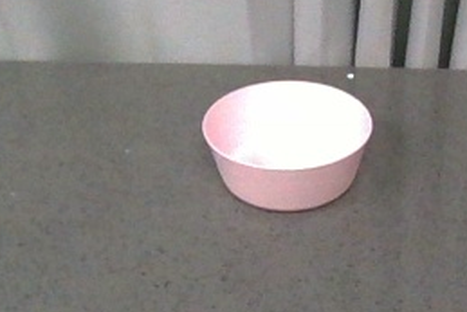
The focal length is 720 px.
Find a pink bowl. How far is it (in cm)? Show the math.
Pixel: (287, 141)
Edges: (210, 146), (363, 146)
Size in pixels = 363 − 210 = 153 px
True size ≈ 11.0 cm
Depth = focal length × true size / size in pixels = 720 × 11.0 / 153 = 51.8 cm
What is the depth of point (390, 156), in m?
0.56
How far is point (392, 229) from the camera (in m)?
0.48
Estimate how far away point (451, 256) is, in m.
0.46
